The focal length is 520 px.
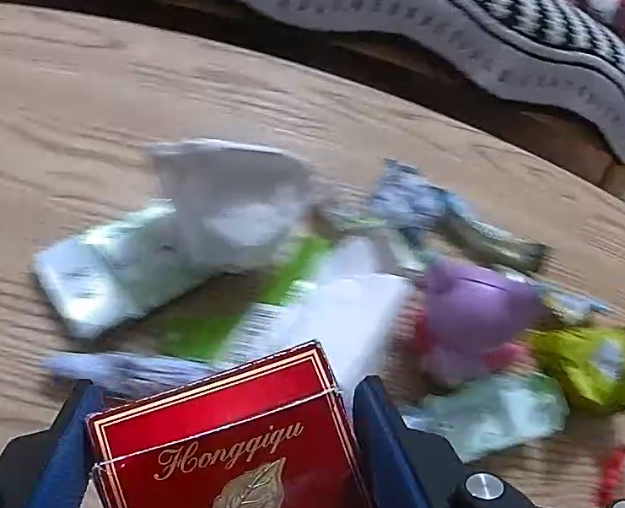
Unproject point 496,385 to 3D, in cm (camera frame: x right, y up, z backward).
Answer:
(9.2, -6.3, -23.8)

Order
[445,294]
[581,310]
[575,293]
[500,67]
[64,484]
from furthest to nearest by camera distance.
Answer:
[500,67] → [575,293] → [581,310] → [445,294] → [64,484]

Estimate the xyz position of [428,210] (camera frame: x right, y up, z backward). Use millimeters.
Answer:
(69, 25, -299)

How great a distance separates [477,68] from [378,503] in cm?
94.4

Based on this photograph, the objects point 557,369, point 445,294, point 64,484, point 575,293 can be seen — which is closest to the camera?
point 64,484

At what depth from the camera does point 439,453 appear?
9.1 centimetres

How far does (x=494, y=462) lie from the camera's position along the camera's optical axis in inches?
9.44

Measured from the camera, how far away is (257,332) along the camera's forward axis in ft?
0.769

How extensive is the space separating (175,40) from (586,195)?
410 mm

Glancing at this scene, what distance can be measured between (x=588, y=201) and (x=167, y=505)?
1.587 ft

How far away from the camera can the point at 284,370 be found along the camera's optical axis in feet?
0.355

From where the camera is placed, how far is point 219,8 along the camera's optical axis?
0.822 metres

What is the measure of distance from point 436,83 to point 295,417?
93.1cm

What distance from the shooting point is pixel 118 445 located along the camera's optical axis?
9.4 cm

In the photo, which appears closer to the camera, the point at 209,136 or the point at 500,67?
the point at 209,136

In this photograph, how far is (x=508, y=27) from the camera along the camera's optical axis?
842 mm

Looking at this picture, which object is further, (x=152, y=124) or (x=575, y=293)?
(x=575, y=293)

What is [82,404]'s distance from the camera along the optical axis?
97mm

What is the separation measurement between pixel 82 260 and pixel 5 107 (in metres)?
0.156

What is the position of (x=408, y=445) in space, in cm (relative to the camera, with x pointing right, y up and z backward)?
(1.9, -3.6, -9.2)

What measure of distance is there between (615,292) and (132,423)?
0.402 meters

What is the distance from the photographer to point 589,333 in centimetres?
28.1

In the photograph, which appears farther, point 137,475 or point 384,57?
point 384,57
